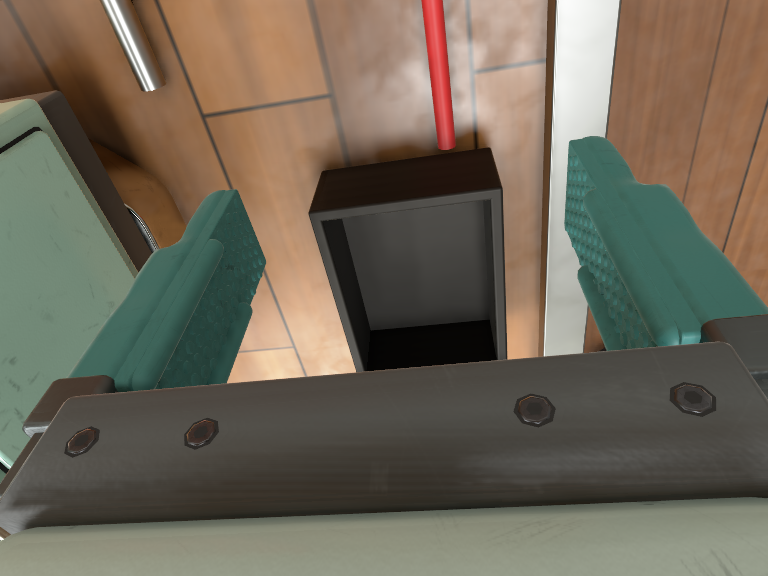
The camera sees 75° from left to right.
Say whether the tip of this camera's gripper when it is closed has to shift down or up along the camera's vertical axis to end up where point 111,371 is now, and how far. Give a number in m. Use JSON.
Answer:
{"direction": "down", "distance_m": 0.040}

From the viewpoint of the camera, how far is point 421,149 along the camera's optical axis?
1.134 feet

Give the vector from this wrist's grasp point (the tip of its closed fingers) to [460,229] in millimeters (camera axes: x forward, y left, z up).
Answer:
(224, -52, 19)

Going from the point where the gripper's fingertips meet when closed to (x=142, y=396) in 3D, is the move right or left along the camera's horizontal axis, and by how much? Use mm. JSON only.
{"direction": "left", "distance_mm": 41}

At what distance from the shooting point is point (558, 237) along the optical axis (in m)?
0.361

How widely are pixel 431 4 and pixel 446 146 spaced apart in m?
0.084

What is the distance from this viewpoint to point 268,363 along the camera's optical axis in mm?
490

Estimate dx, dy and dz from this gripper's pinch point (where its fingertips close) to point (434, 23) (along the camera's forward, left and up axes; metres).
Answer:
(0.134, -0.023, 0.126)

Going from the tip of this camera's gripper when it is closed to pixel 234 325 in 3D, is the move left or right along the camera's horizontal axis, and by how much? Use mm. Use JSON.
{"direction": "left", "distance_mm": 46}

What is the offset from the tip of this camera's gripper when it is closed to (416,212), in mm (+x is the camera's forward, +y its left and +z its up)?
(216, -18, 31)

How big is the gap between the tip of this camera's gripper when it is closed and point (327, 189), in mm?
190

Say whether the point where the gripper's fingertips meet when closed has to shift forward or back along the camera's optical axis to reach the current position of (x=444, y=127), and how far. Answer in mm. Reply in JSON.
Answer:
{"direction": "forward", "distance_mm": 171}

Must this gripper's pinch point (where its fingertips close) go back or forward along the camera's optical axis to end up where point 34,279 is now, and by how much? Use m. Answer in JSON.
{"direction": "forward", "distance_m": 0.086}

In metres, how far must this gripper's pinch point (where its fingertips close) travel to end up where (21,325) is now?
0.192

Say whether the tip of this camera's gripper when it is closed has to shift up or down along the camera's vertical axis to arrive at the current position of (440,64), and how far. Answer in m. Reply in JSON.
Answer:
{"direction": "up", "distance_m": 0.109}

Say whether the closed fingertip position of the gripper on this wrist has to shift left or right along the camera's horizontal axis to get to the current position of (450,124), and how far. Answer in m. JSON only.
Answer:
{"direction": "right", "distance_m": 0.037}

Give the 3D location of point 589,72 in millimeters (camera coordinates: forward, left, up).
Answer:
(290, -119, 125)

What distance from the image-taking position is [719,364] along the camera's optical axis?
0.061 metres
